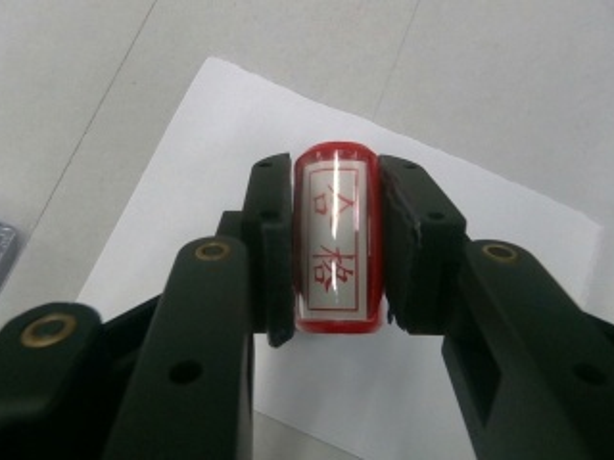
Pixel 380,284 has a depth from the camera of 10.1 cm.
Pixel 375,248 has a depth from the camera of 10.2 cm.
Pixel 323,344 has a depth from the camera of 13.2 cm.
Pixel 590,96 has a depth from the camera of 15.3 cm.
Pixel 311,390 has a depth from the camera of 13.0 cm.
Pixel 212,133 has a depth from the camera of 14.2 cm.
